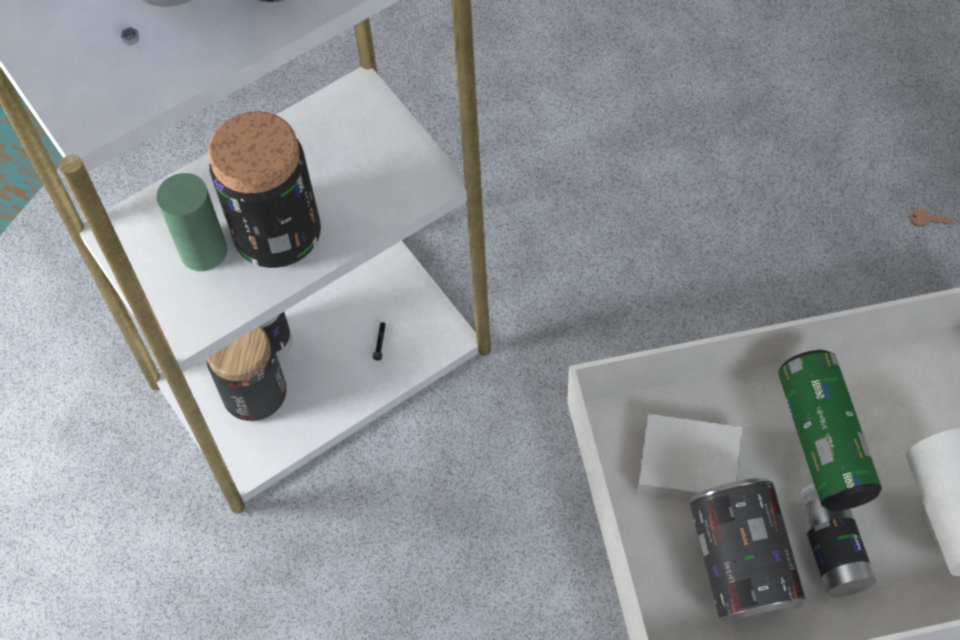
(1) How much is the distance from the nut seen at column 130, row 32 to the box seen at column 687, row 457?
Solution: about 64.9cm
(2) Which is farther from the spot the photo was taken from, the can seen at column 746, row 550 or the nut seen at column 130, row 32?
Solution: the can
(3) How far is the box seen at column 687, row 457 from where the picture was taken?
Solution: about 130.3cm
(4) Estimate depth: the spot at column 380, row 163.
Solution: about 116.5cm
